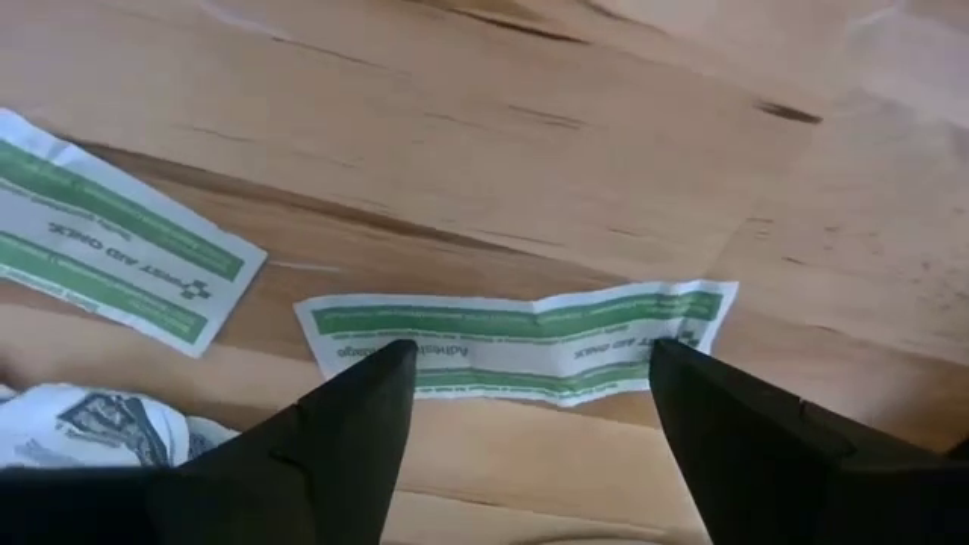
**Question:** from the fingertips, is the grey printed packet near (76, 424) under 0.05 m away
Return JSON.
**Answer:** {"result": false}

